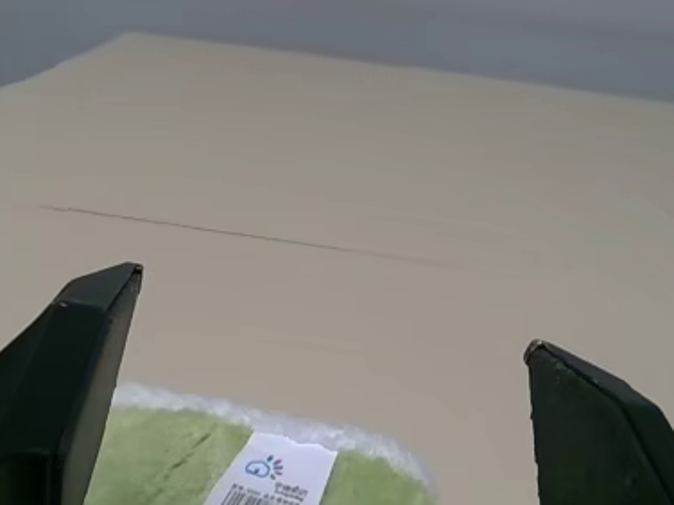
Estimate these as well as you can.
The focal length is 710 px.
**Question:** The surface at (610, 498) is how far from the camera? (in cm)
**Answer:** It's roughly 9.7 cm from the lens.

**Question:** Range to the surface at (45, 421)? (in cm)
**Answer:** It's 8.1 cm away.

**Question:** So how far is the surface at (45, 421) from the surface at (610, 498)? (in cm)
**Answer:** Looks like 7.5 cm.

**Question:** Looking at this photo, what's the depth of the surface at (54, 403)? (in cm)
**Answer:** Looks like 8.4 cm.

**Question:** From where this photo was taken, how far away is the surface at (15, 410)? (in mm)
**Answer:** Maybe 82 mm.

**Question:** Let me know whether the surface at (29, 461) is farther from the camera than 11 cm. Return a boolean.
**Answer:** False

